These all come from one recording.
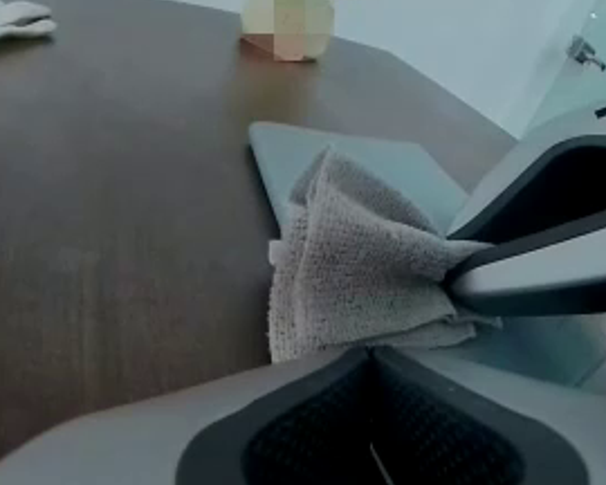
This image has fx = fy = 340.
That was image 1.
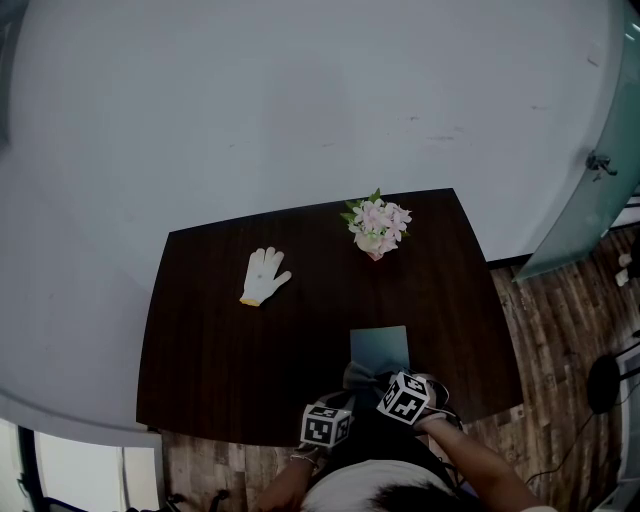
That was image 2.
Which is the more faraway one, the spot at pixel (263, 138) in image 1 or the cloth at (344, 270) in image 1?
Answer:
the spot at pixel (263, 138) in image 1
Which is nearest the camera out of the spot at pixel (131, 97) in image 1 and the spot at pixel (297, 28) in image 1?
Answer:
the spot at pixel (131, 97) in image 1
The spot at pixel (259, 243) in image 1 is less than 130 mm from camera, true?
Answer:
no
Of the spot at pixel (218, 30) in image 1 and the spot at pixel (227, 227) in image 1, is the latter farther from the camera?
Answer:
no
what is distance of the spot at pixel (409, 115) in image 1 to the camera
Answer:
383 mm
